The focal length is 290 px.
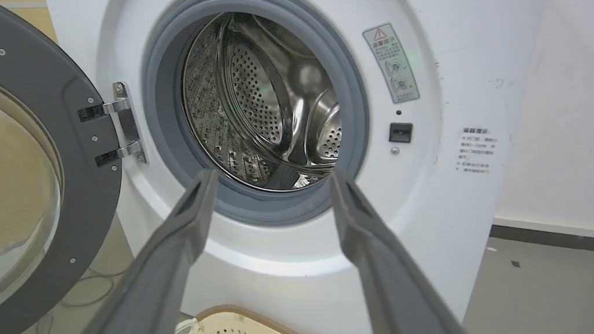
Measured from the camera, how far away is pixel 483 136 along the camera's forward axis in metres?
0.279

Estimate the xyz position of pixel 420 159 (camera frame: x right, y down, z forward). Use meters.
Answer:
(0.133, -0.009, 0.322)

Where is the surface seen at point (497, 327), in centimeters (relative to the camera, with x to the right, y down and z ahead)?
(41.4, 33.4, 61.7)

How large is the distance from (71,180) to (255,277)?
1.063 ft

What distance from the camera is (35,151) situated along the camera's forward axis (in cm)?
33.6

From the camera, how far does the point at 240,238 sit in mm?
476

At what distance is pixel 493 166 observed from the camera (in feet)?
0.944

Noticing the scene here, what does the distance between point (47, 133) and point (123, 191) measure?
18.5cm

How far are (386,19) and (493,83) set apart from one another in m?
0.110

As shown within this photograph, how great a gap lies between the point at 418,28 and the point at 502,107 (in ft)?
0.336

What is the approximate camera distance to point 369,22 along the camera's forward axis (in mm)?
281

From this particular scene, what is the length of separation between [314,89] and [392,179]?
16.90 inches

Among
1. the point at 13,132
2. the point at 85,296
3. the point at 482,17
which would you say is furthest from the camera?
the point at 85,296

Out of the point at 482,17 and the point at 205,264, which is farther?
the point at 205,264

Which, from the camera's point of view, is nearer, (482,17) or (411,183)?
(482,17)

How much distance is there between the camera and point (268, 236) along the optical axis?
1.479ft

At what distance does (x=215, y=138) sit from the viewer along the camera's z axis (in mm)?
654

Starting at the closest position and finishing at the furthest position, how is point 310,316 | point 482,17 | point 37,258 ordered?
point 482,17 → point 37,258 → point 310,316

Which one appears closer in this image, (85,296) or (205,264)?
(205,264)

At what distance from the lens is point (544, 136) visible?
0.705 metres

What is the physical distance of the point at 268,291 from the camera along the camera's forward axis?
0.484 meters

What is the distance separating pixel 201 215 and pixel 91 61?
454 mm

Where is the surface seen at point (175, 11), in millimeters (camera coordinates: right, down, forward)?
(-151, -195, 332)
